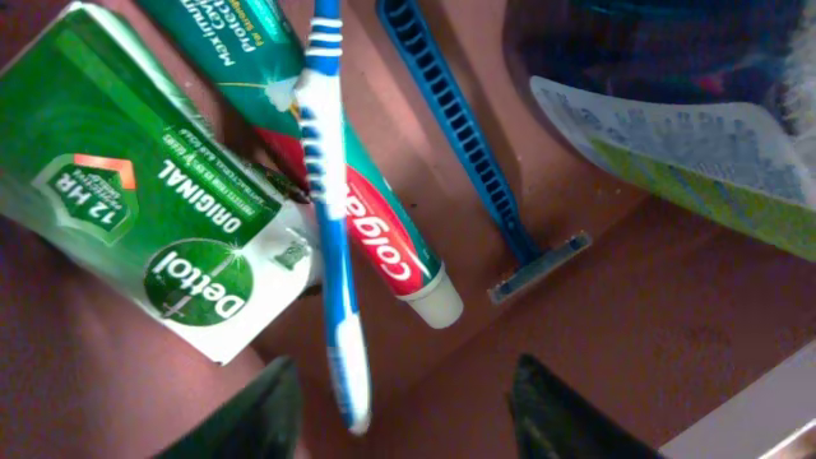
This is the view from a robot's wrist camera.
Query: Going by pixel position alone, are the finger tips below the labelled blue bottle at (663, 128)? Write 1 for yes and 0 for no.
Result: 1
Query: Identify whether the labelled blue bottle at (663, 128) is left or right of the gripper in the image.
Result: right
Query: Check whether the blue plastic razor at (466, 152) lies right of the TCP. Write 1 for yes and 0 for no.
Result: 1
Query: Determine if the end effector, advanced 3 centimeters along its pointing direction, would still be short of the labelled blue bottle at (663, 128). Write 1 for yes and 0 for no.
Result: 0
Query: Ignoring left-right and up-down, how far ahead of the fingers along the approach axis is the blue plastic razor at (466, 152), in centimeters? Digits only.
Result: 7.3
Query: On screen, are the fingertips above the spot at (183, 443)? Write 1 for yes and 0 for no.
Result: 1
